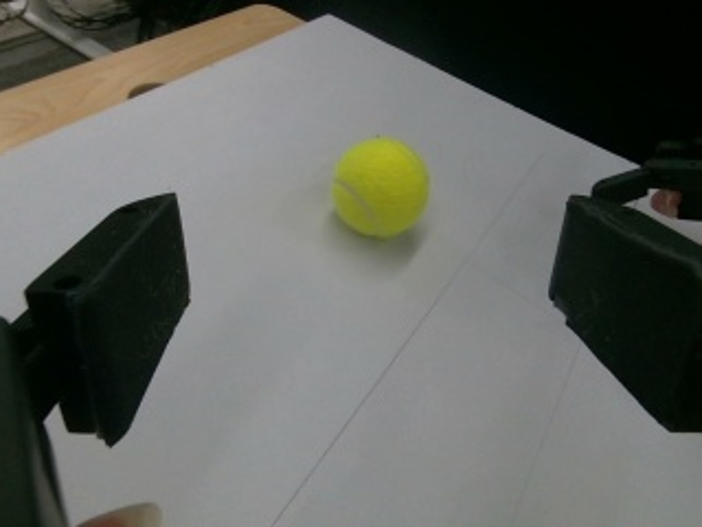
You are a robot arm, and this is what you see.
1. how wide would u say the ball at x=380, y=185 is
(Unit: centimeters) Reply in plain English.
The breadth of the ball at x=380, y=185 is about 6.3 cm.
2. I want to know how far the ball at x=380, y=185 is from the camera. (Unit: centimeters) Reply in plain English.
The distance from the camera to the ball at x=380, y=185 is 29.6 cm.
